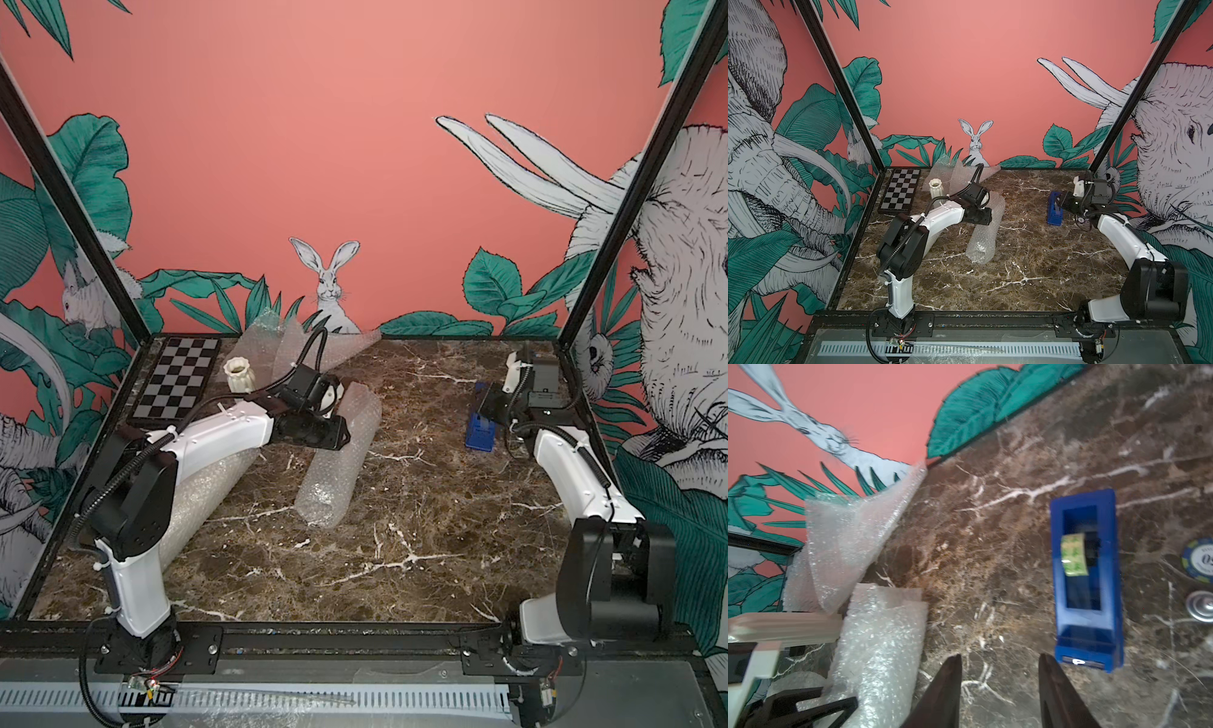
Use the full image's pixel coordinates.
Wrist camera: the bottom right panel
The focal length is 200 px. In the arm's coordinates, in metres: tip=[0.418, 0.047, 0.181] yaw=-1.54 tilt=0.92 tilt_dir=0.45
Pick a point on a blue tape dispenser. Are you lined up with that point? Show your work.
Blue tape dispenser: pixel (1088, 578)
Spot straight below the gripper: (1066, 646)
Offset right in the image ≈ 0.038 m
Offset up in the image ≈ 0.057 m
Image right, in the arm's axes = (cos(yaw), sin(yaw)) = (cos(-1.54), sin(-1.54)) = (0.031, -1.000)
Image up, in the arm's axes = (-sin(yaw), cos(yaw)) = (1.000, 0.031)
Move = offset right × image right + offset up × image up = 0.038 × (0.031, -1.000) + 0.057 × (1.000, 0.031) = (0.058, -0.036) m
Goal = tip + move = (0.418, 0.047) + (0.058, -0.036) = (0.476, 0.011) m
Distance to move = √(0.058² + (-0.036)²) = 0.068 m
Lined up (within 0.02 m)? 0.068 ≥ 0.02, so no
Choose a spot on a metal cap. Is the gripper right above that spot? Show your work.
Metal cap: pixel (1204, 607)
Spot straight below the gripper: (1066, 646)
Offset right in the image ≈ 0.122 m
Offset up in the image ≈ 0.034 m
Image right, in the arm's axes = (cos(yaw), sin(yaw)) = (cos(-1.54), sin(-1.54)) = (0.031, -1.000)
Image up, in the arm's axes = (-sin(yaw), cos(yaw)) = (1.000, 0.031)
Move = offset right × image right + offset up × image up = 0.122 × (0.031, -1.000) + 0.034 × (1.000, 0.031) = (0.038, -0.121) m
Goal = tip + move = (0.418, 0.047) + (0.038, -0.121) = (0.456, -0.074) m
Distance to move = √(0.038² + (-0.121)²) = 0.127 m
Lined up (within 0.02 m)? 0.127 ≥ 0.02, so no
